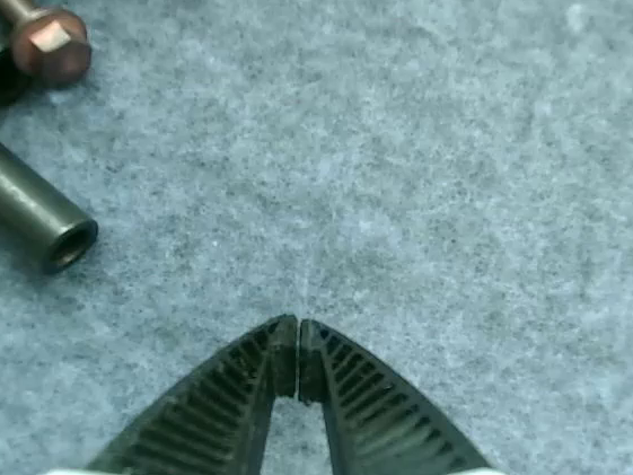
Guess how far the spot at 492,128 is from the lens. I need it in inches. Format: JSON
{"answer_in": 5.7}
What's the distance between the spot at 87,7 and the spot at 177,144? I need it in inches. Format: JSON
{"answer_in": 1.9}
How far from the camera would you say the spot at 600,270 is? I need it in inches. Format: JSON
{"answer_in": 5.5}
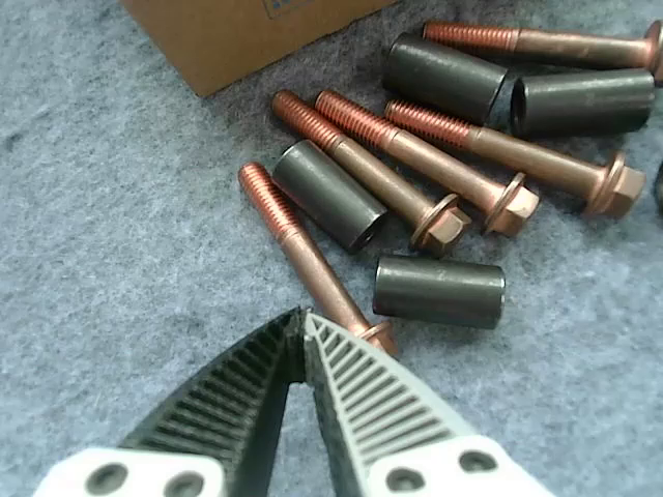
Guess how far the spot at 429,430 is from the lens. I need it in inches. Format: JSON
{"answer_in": 3.2}
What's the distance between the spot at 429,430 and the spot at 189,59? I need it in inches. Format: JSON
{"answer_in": 4.8}
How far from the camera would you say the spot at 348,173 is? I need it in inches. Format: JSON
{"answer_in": 5.6}
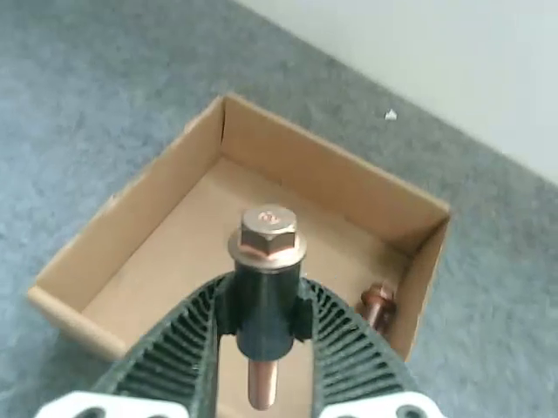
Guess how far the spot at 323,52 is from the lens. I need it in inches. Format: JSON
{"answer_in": 14.9}
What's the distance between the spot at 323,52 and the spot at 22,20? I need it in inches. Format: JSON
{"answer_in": 10.4}
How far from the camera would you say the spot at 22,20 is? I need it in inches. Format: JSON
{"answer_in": 13.1}
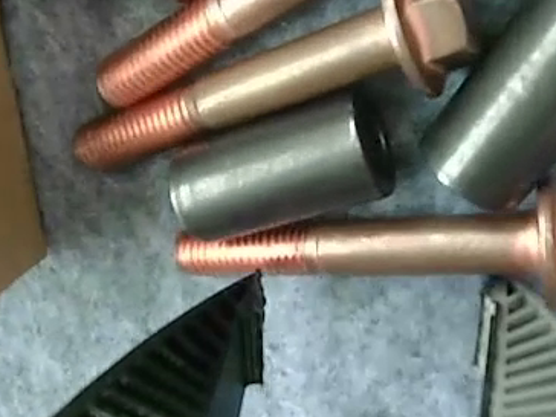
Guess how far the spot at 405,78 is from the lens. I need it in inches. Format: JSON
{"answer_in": 4.4}
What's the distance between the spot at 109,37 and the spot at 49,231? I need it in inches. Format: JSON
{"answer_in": 1.8}
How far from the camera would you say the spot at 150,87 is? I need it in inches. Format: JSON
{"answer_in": 4.7}
